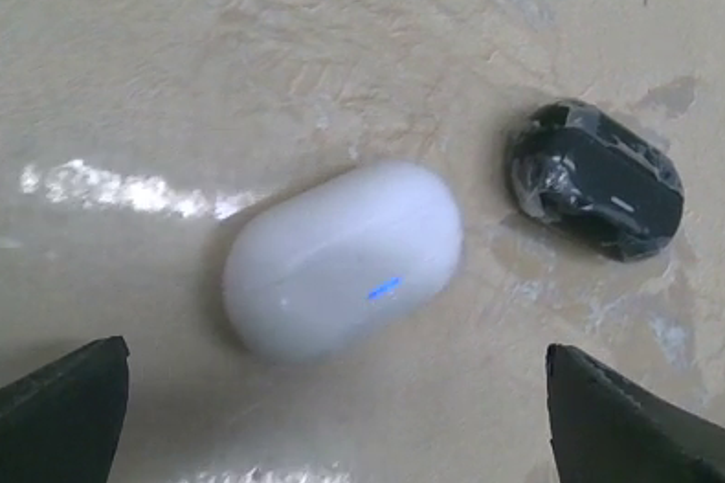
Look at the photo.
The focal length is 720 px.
<question>open gripper how much for the charging case @ 344,256?</question>
<answer>37 mm</answer>
<question>Determine the length of the charging case @ 344,256.</question>
<answer>65 mm</answer>
<question>How far does the camera sit from the tabletop @ 50,13?</question>
<answer>161 mm</answer>
<question>What's the distance to the charging case @ 344,256 from the camera position?</question>
<answer>170 mm</answer>
